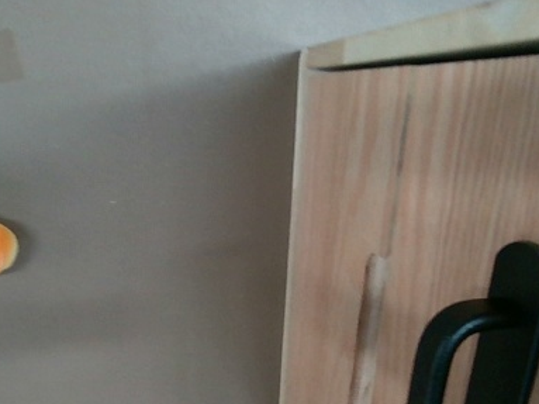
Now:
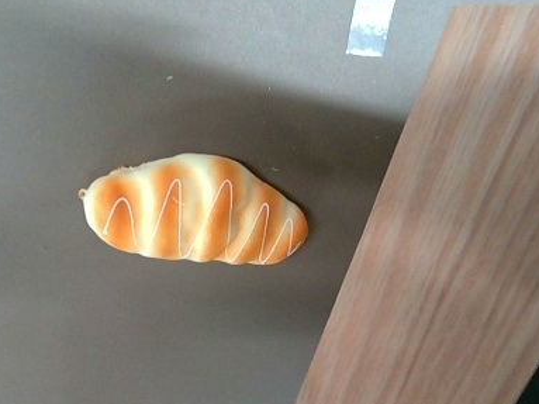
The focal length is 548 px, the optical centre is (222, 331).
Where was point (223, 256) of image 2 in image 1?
out of view
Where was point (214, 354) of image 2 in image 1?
out of view
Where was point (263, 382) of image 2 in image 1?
[57, 387]
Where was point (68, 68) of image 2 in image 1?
out of view
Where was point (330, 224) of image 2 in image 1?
[50, 232]
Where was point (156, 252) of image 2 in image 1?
out of view
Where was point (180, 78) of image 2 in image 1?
out of view
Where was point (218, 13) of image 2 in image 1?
out of view
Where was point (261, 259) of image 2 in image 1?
out of view
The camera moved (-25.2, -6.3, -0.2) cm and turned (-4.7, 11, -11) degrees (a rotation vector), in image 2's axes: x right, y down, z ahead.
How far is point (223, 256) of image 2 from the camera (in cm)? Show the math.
In image 1: out of view, so can't triangulate
Depth by eye: about 32.6 cm
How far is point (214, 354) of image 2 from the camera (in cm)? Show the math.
In image 1: out of view, so can't triangulate
Depth by eye: about 39.2 cm
